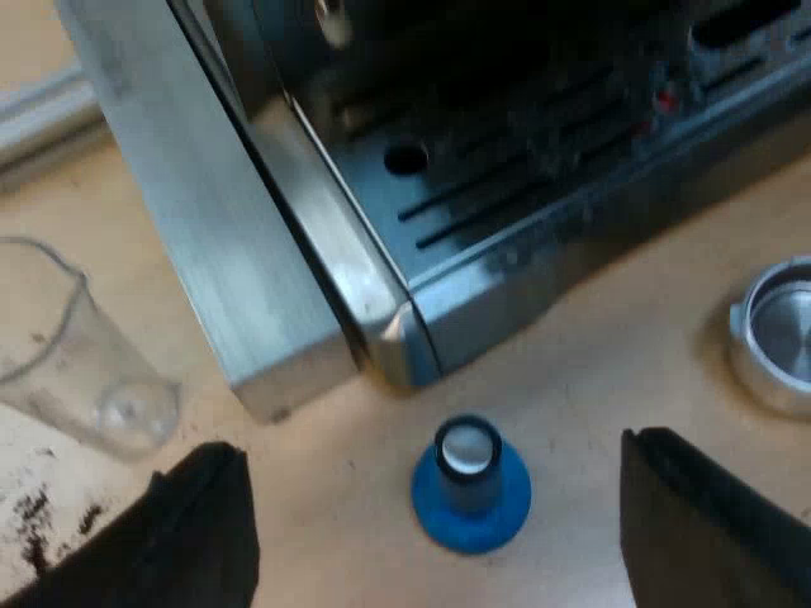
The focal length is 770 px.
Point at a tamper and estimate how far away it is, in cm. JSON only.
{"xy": [470, 489], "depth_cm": 26.4}
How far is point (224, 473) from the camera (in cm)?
10.4
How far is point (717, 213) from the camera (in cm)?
34.2
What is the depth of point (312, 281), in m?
0.288
